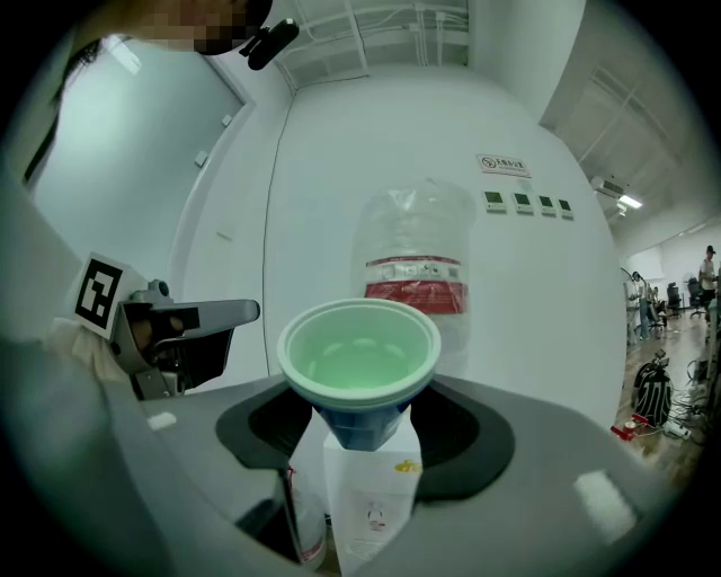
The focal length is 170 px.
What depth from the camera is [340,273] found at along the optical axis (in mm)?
577

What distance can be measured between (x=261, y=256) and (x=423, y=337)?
74.8 centimetres

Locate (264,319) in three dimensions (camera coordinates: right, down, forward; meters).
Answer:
(-0.378, 0.133, 0.607)

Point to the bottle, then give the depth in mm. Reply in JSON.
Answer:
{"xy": [415, 247], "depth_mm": 290}

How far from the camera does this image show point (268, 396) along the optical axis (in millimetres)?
66

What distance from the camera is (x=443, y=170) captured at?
0.58 m

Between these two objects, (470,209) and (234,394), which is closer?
(234,394)

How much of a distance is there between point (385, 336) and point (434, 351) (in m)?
0.03

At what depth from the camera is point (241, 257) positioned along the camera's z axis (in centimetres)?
68.8

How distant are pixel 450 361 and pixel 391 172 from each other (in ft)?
2.28

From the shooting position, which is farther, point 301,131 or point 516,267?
point 301,131

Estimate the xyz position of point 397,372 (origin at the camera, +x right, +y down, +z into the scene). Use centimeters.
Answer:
(2.3, 5.5, 10.0)

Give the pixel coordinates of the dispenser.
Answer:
[372, 496]

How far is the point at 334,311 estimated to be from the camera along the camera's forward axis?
104 mm

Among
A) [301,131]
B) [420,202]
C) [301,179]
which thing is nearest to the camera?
[420,202]

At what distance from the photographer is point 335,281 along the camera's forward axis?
0.58 metres

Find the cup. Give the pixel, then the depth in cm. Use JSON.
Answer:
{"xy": [357, 360], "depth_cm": 10.5}

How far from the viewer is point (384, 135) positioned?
0.67 metres

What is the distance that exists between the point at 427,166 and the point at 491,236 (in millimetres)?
383

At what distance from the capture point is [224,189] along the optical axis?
0.64m
